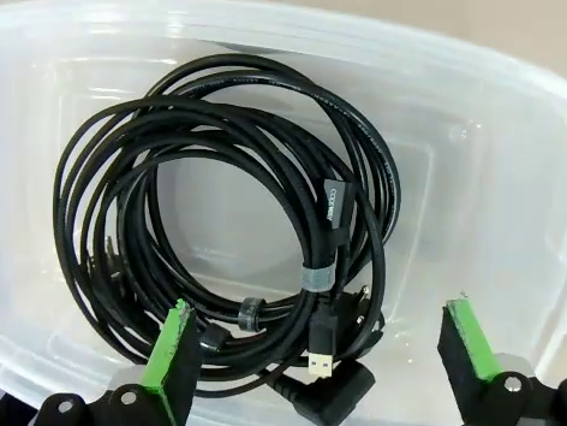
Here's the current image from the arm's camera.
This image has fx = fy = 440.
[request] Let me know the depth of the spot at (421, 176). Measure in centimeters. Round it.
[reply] around 23cm
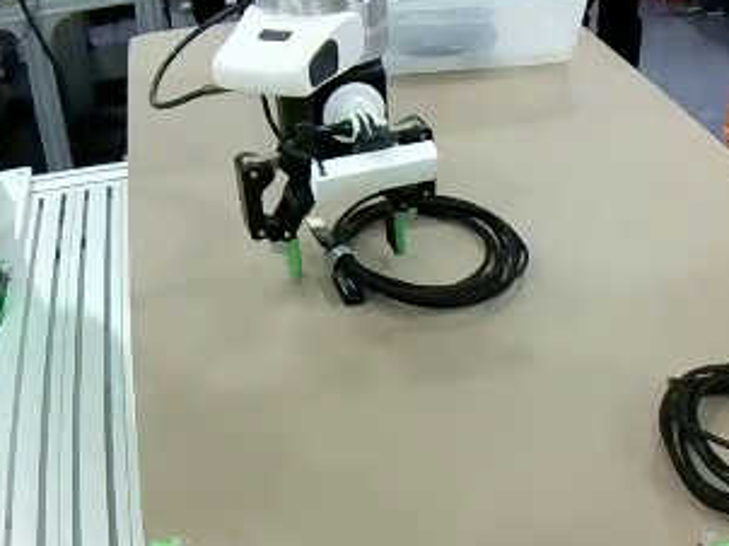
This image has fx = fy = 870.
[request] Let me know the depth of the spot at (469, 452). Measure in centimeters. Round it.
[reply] around 53cm
